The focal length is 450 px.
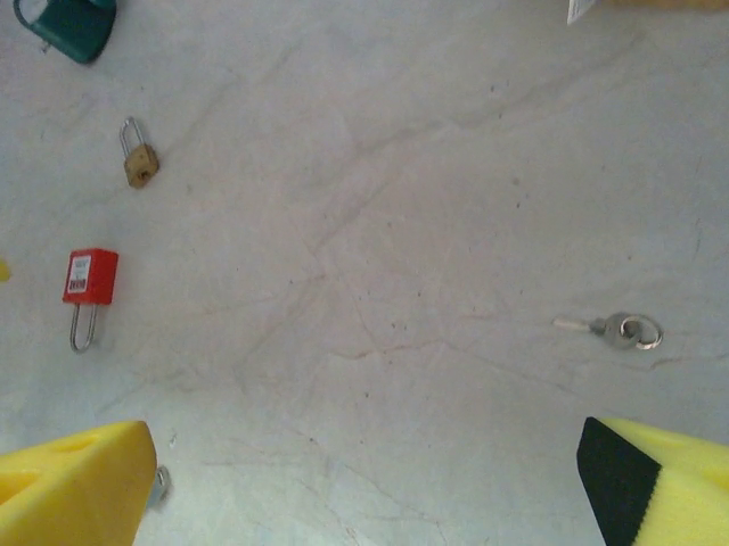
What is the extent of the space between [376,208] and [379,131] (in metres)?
0.049

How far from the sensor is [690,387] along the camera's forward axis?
174mm

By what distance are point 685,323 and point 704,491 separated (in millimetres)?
143

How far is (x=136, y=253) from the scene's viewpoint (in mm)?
369

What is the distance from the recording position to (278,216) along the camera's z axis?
29.8 cm

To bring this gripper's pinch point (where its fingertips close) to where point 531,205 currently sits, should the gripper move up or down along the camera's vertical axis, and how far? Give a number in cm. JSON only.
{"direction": "up", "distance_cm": 6.9}

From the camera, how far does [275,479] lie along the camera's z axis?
0.855 ft

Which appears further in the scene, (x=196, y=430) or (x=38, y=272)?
(x=38, y=272)

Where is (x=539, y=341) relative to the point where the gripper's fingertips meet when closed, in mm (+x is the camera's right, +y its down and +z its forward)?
(81, -4, 111)

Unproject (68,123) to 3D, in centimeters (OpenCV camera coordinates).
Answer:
(-30.8, -16.1, 47.1)

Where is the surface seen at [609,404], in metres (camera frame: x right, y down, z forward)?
(0.105, 0.054, 0.186)

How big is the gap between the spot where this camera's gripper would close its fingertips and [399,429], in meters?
0.145

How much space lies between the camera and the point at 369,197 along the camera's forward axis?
10.43 inches

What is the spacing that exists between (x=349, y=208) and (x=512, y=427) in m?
0.149

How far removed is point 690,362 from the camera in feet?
0.575

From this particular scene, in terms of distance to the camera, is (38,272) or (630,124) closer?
(630,124)

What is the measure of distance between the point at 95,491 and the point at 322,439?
0.608ft

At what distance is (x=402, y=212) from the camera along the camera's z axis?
0.252 metres

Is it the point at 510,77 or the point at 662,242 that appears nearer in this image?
the point at 662,242

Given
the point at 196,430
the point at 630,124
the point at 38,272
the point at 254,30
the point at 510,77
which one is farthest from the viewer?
the point at 38,272

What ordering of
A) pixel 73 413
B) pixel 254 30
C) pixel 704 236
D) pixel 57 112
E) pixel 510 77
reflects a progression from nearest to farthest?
pixel 704 236
pixel 510 77
pixel 254 30
pixel 73 413
pixel 57 112

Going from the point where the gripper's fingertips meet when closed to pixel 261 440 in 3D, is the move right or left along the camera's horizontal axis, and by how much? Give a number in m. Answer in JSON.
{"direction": "left", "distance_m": 0.061}

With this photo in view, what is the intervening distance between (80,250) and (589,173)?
1.260ft

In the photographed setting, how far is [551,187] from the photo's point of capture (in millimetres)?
214

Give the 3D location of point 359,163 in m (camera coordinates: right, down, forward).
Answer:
(0.000, -0.068, 0.273)

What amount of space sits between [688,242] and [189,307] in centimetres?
29.7

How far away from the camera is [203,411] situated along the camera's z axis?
0.979ft
